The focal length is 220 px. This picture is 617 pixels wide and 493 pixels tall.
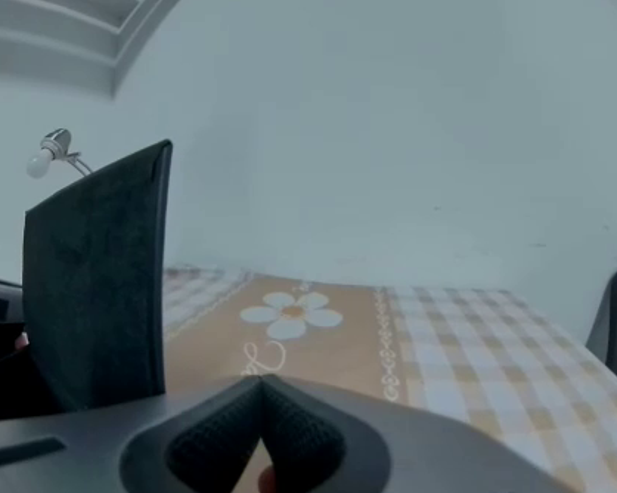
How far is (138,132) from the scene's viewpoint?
0.583 meters

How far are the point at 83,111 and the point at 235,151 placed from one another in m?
0.639

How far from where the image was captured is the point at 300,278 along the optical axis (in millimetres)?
562

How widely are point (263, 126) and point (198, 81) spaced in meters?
0.269

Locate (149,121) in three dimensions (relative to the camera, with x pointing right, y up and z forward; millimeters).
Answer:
(-501, 434, 569)

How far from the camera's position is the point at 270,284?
0.527 m

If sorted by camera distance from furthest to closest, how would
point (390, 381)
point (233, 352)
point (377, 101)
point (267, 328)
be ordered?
point (377, 101) → point (267, 328) → point (233, 352) → point (390, 381)

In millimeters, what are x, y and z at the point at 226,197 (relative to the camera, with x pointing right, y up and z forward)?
(-216, 137, 564)

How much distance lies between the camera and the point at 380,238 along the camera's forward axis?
50.9 centimetres

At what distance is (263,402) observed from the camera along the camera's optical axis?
88 mm

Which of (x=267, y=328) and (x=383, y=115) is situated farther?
(x=383, y=115)

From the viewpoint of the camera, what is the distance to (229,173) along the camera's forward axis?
1.806 feet

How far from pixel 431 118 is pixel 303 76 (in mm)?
304

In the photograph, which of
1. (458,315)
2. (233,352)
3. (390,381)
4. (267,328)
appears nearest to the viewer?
(390,381)

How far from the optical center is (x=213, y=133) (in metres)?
0.539

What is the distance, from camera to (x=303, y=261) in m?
0.554

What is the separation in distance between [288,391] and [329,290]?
1.368ft

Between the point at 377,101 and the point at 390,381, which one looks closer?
the point at 390,381

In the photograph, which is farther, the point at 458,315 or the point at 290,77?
the point at 290,77

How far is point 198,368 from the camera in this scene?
0.224 m

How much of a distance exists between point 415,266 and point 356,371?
33.9cm

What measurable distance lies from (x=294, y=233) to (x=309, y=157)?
18.5cm

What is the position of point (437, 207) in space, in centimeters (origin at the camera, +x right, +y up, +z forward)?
(28.5, 8.7, 47.4)
